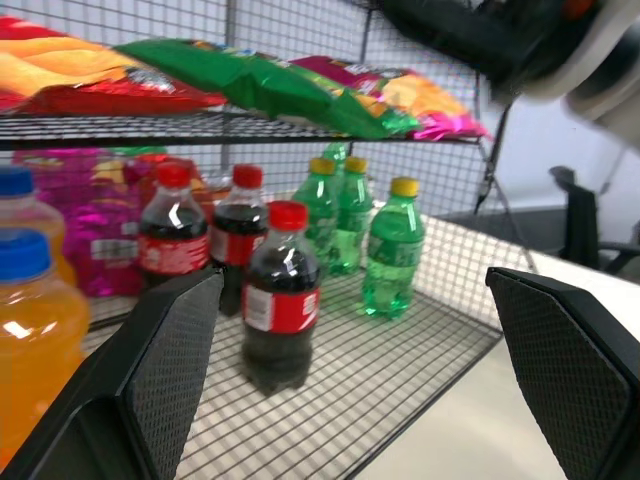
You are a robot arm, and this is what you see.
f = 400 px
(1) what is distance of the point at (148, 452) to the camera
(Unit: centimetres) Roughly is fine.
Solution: 6 centimetres
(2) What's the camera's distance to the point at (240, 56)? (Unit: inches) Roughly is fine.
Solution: 10 inches
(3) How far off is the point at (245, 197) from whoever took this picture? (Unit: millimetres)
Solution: 367 millimetres
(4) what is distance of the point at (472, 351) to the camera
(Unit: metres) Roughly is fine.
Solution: 0.41 metres
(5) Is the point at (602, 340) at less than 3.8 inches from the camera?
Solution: yes
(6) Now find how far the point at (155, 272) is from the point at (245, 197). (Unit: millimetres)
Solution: 103 millimetres
